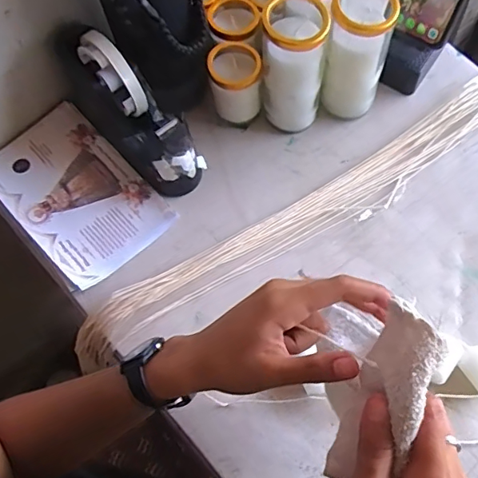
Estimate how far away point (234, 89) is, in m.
0.547
